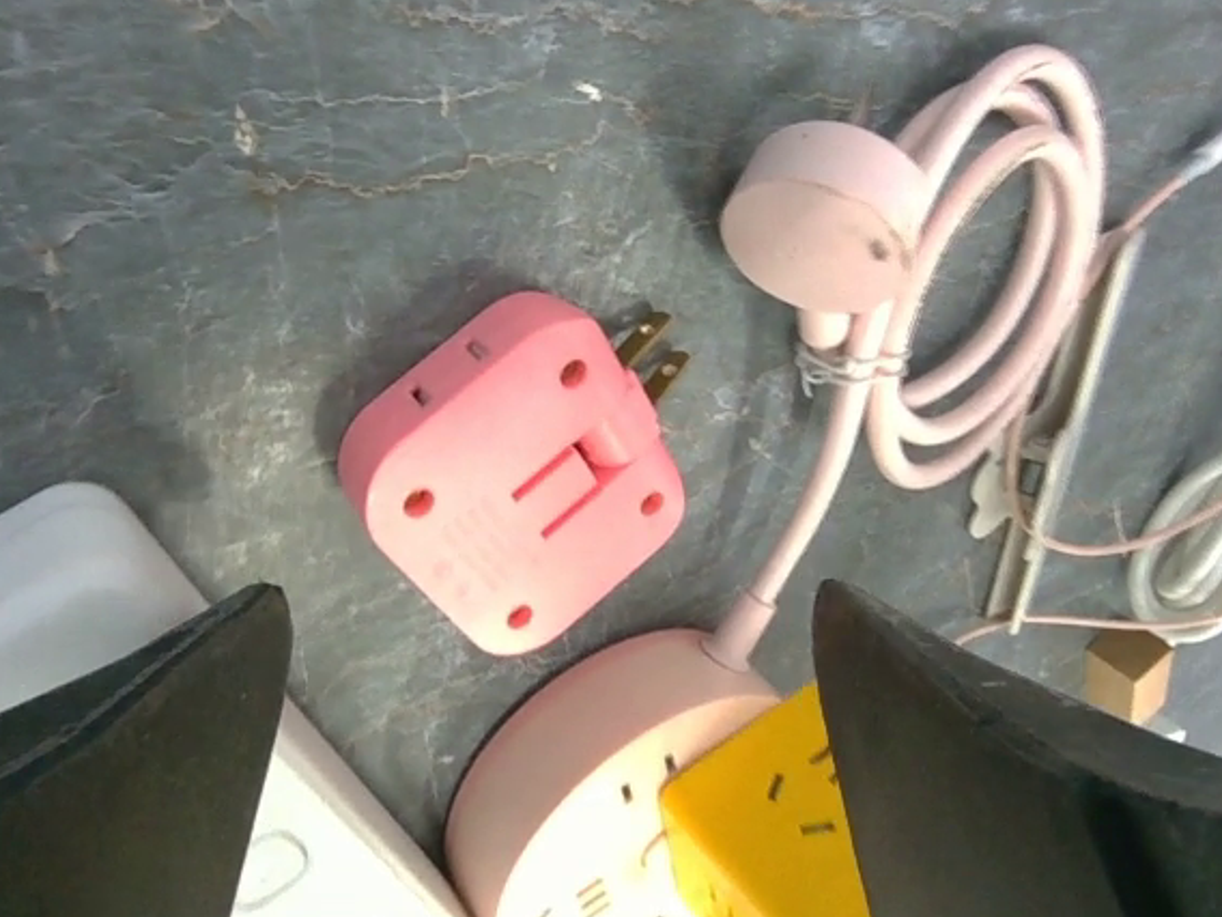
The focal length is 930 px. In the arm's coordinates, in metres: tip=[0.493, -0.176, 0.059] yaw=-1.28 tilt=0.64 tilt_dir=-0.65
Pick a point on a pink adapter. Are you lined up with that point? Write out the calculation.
Pink adapter: at (515, 500)
Where the gripper would land if lowered vertically: (467, 518)
Offset right in the image ≈ 0.010 m
Offset up in the image ≈ 0.001 m
Image right, in the arm's axes = (cos(yaw), sin(yaw)) = (cos(-1.28), sin(-1.28)) = (0.287, -0.958)
Image up, in the arm's axes = (-sin(yaw), cos(yaw)) = (0.958, 0.287)
Move = offset right × image right + offset up × image up = 0.010 × (0.287, -0.958) + 0.001 × (0.958, 0.287) = (0.004, -0.009) m
New position = tip + move = (0.493, -0.176) + (0.004, -0.009) = (0.497, -0.185) m
Distance to move = √(0.004² + (-0.009)²) = 0.010 m
Lined up (within 0.02 m)? 0.010 < 0.02, so yes
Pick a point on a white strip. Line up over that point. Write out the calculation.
White strip: at (1, 612)
Where the gripper would land if lowered vertically: (467, 518)
Offset right in the image ≈ -0.074 m
Offset up in the image ≈ 0.015 m, ignoring height (the point only appears below the landing spot because of the viewpoint)
Image right, in the arm's axes = (cos(yaw), sin(yaw)) = (cos(-1.28), sin(-1.28)) = (0.287, -0.958)
Image up, in the arm's axes = (-sin(yaw), cos(yaw)) = (0.958, 0.287)
Move = offset right × image right + offset up × image up = -0.074 × (0.287, -0.958) + 0.015 × (0.958, 0.287) = (-0.007, 0.075) m
New position = tip + move = (0.493, -0.176) + (-0.007, 0.075) = (0.486, -0.101) m
Distance to move = √((-0.007)² + 0.075²) = 0.075 m
Lined up before the move (within 0.02 m)? 0.075 ≥ 0.02, so no
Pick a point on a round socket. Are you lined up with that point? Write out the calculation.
Round socket: at (569, 836)
Where the gripper would land if lowered vertically: (467, 518)
Offset right in the image ≈ 0.017 m
Offset up in the image ≈ -0.087 m
Image right, in the arm's axes = (cos(yaw), sin(yaw)) = (cos(-1.28), sin(-1.28)) = (0.287, -0.958)
Image up, in the arm's axes = (-sin(yaw), cos(yaw)) = (0.958, 0.287)
Move = offset right × image right + offset up × image up = 0.017 × (0.287, -0.958) + (-0.087) × (0.958, 0.287) = (-0.078, -0.041) m
New position = tip + move = (0.493, -0.176) + (-0.078, -0.041) = (0.415, -0.217) m
Distance to move = √((-0.078)² + (-0.041)²) = 0.088 m
Lined up (within 0.02 m)? 0.088 ≥ 0.02, so no
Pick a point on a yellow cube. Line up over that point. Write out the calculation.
Yellow cube: at (762, 870)
Where the gripper would land if lowered vertically: (467, 518)
Offset right in the image ≈ 0.048 m
Offset up in the image ≈ -0.086 m
Image right, in the arm's axes = (cos(yaw), sin(yaw)) = (cos(-1.28), sin(-1.28)) = (0.287, -0.958)
Image up, in the arm's axes = (-sin(yaw), cos(yaw)) = (0.958, 0.287)
Move = offset right × image right + offset up × image up = 0.048 × (0.287, -0.958) + (-0.086) × (0.958, 0.287) = (-0.069, -0.071) m
New position = tip + move = (0.493, -0.176) + (-0.069, -0.071) = (0.424, -0.247) m
Distance to move = √((-0.069)² + (-0.071)²) = 0.099 m
Lined up before the move (within 0.02 m)? 0.099 ≥ 0.02, so no
